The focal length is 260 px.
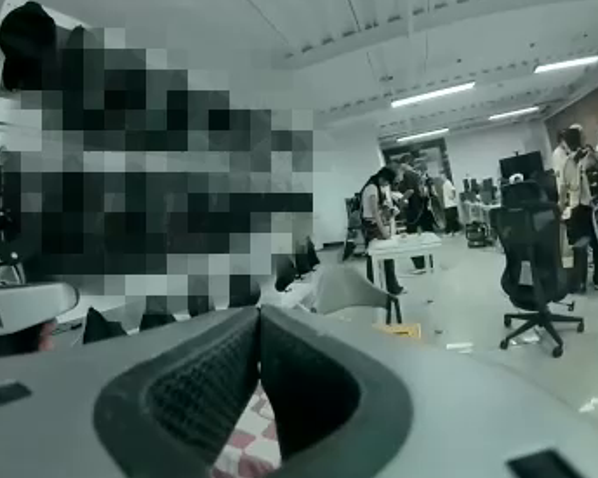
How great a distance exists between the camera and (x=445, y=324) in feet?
7.612

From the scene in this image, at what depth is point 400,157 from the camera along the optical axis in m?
4.807

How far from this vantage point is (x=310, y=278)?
2.061 meters

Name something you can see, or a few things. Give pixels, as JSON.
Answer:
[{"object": "checkered cloth", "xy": [247, 444]}]

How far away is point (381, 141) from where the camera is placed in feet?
15.691

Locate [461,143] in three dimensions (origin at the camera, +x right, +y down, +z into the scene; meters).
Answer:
(3.191, -1.687, 4.504)

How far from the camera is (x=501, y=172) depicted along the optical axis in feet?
14.463

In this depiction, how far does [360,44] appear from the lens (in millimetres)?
2136

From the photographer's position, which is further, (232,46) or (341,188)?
(341,188)

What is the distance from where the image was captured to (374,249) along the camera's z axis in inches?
93.84

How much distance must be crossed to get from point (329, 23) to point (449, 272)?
3514 mm

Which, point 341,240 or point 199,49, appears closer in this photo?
point 199,49

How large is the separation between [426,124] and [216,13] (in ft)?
14.225

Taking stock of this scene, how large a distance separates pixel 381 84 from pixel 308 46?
1.695m

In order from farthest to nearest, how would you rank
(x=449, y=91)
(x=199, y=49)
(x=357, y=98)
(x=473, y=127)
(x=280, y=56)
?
(x=473, y=127) → (x=357, y=98) → (x=449, y=91) → (x=280, y=56) → (x=199, y=49)

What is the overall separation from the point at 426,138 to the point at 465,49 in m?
2.089

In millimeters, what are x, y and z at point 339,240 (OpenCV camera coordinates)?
(770, 41, 5006)

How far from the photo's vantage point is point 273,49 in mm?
2242
